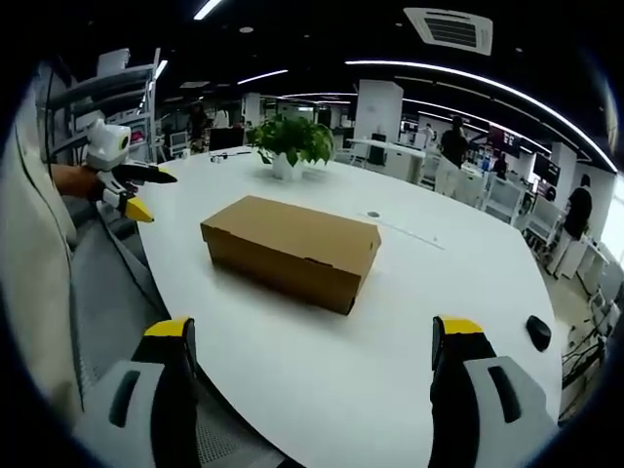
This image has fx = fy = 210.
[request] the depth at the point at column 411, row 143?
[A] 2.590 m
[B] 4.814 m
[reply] B
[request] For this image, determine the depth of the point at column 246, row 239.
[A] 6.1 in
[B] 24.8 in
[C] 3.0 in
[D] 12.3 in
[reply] D
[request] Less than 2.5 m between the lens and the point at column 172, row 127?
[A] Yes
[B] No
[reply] B
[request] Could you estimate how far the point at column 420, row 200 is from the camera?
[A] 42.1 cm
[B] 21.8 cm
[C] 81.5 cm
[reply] C
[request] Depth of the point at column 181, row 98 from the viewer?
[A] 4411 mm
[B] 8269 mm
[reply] A
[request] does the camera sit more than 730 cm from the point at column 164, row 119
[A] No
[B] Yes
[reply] A
